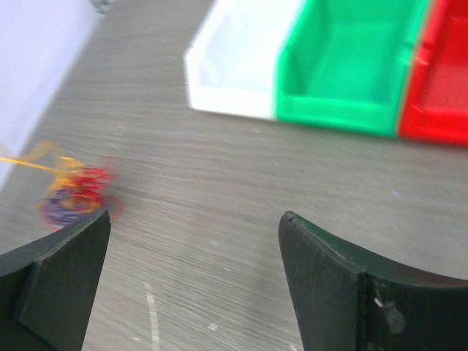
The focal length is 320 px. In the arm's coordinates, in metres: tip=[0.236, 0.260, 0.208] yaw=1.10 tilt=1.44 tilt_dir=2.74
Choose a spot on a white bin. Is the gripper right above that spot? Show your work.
White bin: pixel (246, 28)
Spot straight below the gripper: (288, 293)
Gap right in the picture ≈ 0.001 m
Gap up in the picture ≈ 0.367 m
Picture right, in the arm's axes = (cos(yaw), sin(yaw)) = (cos(1.10), sin(1.10)) = (0.454, 0.891)
Picture up, in the arm's axes = (-sin(yaw), cos(yaw)) = (-0.891, 0.454)
Move = gap right × picture right + gap up × picture up = 0.001 × (0.454, 0.891) + 0.367 × (-0.891, 0.454) = (-0.327, 0.168) m
New position = tip + move = (0.236, 0.260) + (-0.327, 0.168) = (-0.091, 0.428) m
Length of the move = √((-0.327)² + 0.168²) = 0.368 m
Lined up (within 0.02 m)? 0.368 ≥ 0.02, so no
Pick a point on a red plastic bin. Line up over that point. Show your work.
Red plastic bin: pixel (456, 112)
Spot straight below the gripper: (288, 293)
Gap right in the picture ≈ 0.166 m
Gap up in the picture ≈ 0.116 m
Picture right, in the arm's axes = (cos(yaw), sin(yaw)) = (cos(1.10), sin(1.10)) = (0.454, 0.891)
Picture up, in the arm's axes = (-sin(yaw), cos(yaw)) = (-0.891, 0.454)
Move = gap right × picture right + gap up × picture up = 0.166 × (0.454, 0.891) + 0.116 × (-0.891, 0.454) = (-0.028, 0.201) m
New position = tip + move = (0.236, 0.260) + (-0.028, 0.201) = (0.208, 0.461) m
Length of the move = √((-0.028)² + 0.201²) = 0.203 m
Already lined up (within 0.02 m)? 0.203 ≥ 0.02, so no
